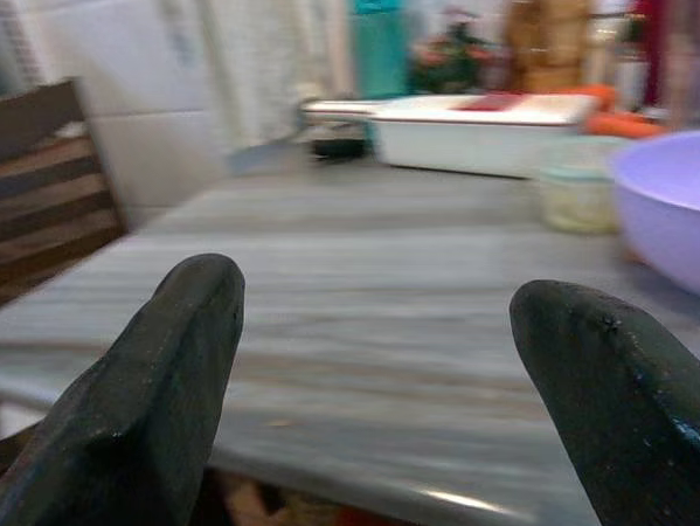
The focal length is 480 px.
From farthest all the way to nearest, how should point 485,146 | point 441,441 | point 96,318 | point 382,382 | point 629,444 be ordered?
point 485,146 → point 96,318 → point 382,382 → point 441,441 → point 629,444

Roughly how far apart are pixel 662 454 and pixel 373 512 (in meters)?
0.147

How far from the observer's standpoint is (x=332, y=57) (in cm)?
78.2

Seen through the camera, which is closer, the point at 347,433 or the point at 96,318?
the point at 347,433

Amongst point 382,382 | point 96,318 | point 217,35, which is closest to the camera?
point 382,382

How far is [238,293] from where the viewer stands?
0.101 metres

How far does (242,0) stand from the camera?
74.9cm

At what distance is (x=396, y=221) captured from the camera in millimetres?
395

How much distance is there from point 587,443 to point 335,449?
0.147 m

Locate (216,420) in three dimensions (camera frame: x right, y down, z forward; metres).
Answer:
(-0.024, 0.028, 0.085)

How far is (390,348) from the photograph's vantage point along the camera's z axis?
25.3 centimetres

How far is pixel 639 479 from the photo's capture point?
63 millimetres

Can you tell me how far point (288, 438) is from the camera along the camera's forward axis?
213 mm

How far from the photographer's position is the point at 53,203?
0.911 meters

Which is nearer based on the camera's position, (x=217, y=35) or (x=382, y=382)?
(x=382, y=382)

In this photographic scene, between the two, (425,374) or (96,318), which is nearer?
(425,374)

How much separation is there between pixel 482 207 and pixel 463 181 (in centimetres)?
6.7

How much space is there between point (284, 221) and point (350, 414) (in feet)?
0.802

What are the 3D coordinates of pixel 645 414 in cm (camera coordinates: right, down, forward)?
(4.0, 2.0, 6.3)

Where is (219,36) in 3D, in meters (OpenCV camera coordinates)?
(-0.218, -0.376, 0.782)

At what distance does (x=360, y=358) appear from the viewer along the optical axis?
0.821 feet

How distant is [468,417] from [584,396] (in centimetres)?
14.0

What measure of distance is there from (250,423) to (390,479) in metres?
0.073
